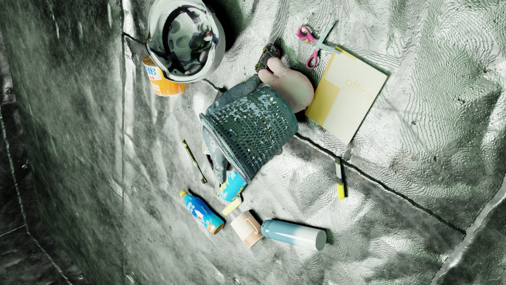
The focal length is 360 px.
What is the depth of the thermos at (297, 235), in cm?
114.1
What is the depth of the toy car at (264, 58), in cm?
98.6
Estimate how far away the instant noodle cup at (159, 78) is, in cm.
119.7
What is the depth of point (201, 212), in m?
1.39
